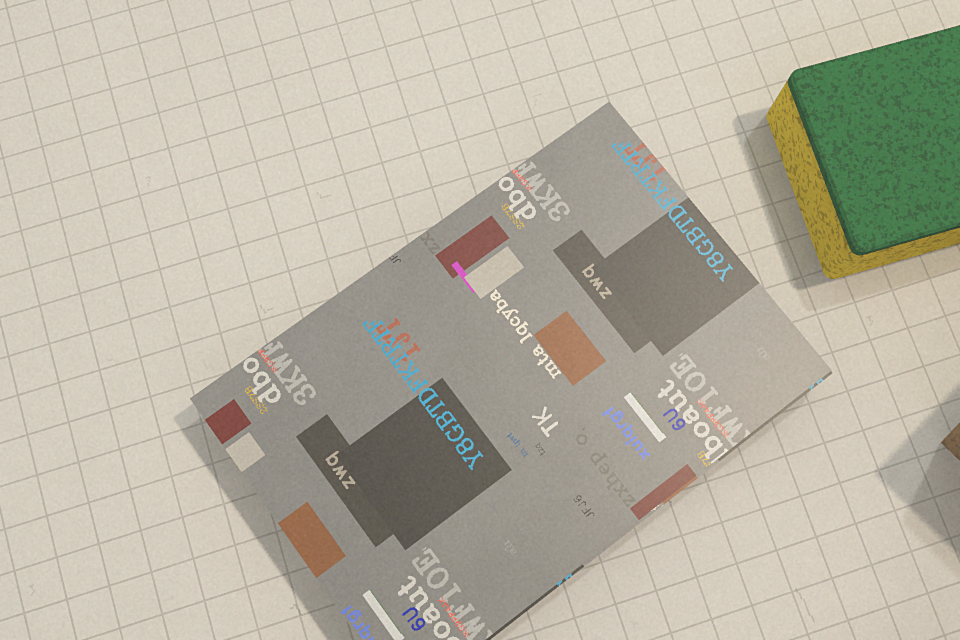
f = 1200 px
The spot at column 237, row 373 lies at roughly 40.5 cm from the camera.
From the viewpoint of this photo, the spot at column 925, row 73 is 41.8 cm away.
Looking through the camera, the spot at column 705, row 348 is about 40.9 cm away.
The vector from the spot at column 379, row 503 to the spot at column 925, row 73 has a length of 23.9 cm.
The straight-line distance between the spot at column 705, row 348 and the spot at column 418, row 545 is 11.7 cm.
Taking depth into account, the spot at column 386, row 342 and the spot at column 237, row 373 are 5.1 cm apart.
